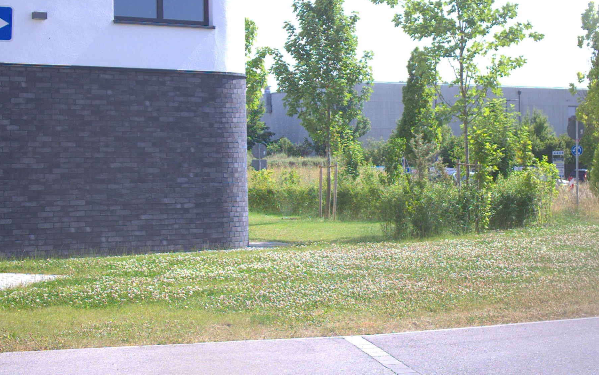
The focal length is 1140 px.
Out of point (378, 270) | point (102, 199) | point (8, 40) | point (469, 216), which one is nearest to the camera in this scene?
point (8, 40)

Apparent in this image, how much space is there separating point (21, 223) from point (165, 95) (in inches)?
119

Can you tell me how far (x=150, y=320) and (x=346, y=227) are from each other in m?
13.9

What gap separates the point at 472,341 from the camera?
938 cm

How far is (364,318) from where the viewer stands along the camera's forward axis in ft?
34.5

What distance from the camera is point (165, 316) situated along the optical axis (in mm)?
10725

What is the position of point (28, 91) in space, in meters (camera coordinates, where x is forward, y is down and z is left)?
(16.86, -1.41, 4.00)

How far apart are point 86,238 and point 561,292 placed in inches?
323

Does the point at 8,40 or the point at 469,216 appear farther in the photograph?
the point at 469,216

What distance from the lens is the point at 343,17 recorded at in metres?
28.2

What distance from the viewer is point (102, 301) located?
39.0 ft

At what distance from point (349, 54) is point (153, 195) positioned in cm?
1115

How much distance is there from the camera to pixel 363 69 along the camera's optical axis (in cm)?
2793

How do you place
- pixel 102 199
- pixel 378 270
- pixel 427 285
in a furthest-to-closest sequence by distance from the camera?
pixel 102 199
pixel 378 270
pixel 427 285

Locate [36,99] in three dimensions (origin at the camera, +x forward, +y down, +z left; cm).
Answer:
(1695, -130, 391)

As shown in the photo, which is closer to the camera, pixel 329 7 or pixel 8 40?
pixel 8 40

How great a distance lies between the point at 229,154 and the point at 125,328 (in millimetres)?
8533

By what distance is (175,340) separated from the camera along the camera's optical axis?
9.39m

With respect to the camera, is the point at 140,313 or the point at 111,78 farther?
the point at 111,78

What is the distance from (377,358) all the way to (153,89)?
9958 millimetres

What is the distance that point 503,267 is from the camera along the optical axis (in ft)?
45.0

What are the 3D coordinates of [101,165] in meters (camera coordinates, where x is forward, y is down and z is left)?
(17.48, -0.33, 3.02)

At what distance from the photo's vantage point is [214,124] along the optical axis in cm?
1842
